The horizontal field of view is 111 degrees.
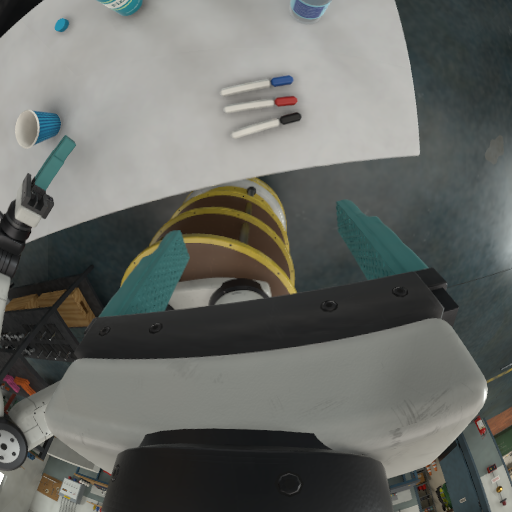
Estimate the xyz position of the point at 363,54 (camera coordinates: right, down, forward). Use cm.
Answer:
(20.4, -38.2, 37.3)

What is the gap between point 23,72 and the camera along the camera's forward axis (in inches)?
14.06

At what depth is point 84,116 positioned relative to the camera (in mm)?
433

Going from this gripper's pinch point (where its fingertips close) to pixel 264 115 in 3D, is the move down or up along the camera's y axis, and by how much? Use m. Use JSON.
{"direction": "up", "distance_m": 0.242}

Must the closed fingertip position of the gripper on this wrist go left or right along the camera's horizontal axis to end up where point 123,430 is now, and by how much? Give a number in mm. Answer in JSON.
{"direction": "left", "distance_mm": 30}

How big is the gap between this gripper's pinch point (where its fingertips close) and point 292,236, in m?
1.452

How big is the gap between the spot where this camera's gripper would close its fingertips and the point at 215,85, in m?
0.385

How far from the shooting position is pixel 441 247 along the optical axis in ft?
5.299

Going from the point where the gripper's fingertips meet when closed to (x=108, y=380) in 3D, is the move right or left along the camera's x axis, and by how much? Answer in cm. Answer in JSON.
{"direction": "left", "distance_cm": 4.0}

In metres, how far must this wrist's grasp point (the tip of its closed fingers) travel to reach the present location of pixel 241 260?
0.492

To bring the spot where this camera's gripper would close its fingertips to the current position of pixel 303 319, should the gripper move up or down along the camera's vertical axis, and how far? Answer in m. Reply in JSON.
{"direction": "down", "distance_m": 0.034}

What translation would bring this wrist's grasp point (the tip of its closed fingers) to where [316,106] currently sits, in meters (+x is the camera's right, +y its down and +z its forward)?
(0.110, -0.260, 0.247)

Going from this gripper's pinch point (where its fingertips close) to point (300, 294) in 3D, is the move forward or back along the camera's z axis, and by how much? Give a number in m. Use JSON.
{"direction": "back", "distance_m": 0.110}

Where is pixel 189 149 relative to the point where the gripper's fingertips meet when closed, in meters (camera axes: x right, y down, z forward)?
(-0.131, -0.189, 0.292)

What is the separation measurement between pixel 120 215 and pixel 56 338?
38.43 inches

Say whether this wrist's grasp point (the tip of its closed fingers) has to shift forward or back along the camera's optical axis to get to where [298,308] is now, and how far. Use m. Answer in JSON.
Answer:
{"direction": "back", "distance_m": 0.115}

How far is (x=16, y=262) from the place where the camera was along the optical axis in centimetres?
35.9

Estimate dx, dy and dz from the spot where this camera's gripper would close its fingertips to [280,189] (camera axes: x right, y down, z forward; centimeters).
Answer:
(13.8, -36.2, 129.4)

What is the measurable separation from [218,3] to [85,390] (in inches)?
22.80

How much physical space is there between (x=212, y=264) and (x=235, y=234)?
22.9cm
